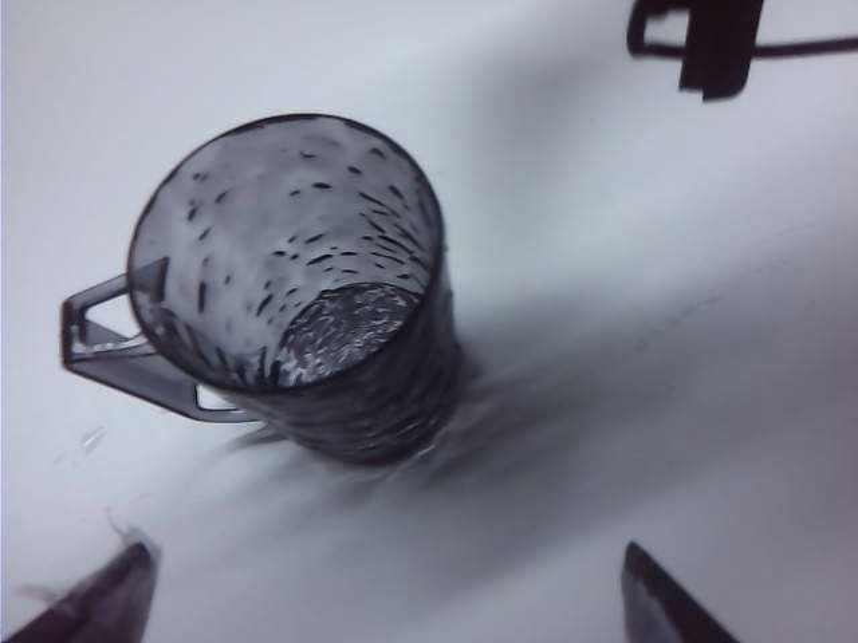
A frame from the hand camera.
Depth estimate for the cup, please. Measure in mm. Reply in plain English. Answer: The cup is at a depth of 226 millimetres.
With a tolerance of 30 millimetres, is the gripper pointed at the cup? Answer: no
